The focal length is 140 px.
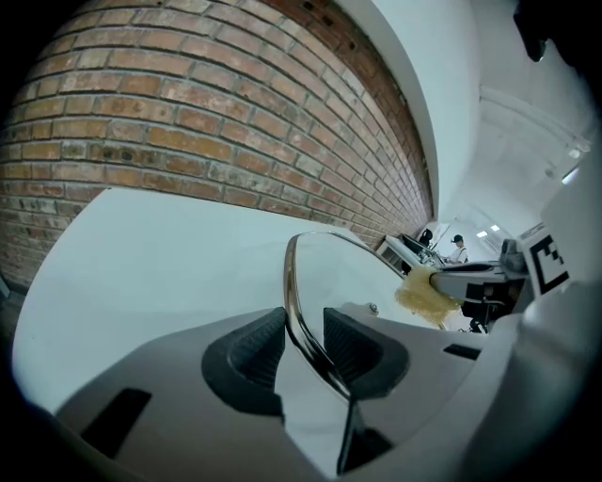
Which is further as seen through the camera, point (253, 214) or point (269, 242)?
point (253, 214)

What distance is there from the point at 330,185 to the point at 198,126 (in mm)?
498

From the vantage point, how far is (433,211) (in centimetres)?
181.8

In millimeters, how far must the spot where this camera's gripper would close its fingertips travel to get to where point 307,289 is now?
113

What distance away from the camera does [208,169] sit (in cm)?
32.2

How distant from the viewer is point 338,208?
0.688m

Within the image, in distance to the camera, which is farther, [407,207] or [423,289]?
[407,207]

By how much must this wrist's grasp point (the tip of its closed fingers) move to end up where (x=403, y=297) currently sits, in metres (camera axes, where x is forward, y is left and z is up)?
(0.072, -0.147, -0.035)

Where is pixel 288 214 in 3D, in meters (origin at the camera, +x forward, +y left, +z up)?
(0.559, 0.058, 0.100)

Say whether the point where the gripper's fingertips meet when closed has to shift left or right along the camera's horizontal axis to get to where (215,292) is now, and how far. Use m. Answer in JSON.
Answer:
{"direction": "left", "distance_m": 0.109}

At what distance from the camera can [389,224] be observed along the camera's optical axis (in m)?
1.180

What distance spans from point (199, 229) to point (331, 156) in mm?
492

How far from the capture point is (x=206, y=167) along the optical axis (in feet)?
1.032

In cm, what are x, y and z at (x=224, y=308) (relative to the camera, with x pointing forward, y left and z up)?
(13.5, 8.6, -7.6)

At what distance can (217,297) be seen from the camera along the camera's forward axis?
14.1cm

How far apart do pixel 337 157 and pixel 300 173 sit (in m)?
0.168

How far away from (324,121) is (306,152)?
12.4 cm

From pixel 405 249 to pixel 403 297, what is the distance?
4.447ft

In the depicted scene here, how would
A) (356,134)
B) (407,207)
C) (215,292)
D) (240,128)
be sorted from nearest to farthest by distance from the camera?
(215,292)
(240,128)
(356,134)
(407,207)

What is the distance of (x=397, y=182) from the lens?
0.816 meters

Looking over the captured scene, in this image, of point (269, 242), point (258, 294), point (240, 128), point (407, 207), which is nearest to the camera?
point (258, 294)

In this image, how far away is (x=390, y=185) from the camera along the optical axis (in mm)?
806

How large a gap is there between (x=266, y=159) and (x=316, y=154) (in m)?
0.179

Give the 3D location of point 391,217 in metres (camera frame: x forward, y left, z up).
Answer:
(1.118, -0.776, 0.185)

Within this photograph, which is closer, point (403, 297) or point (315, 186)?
point (403, 297)

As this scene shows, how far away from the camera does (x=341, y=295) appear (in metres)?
0.246

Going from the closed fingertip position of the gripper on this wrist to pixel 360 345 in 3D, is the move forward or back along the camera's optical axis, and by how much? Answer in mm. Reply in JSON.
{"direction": "back", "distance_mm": 45}
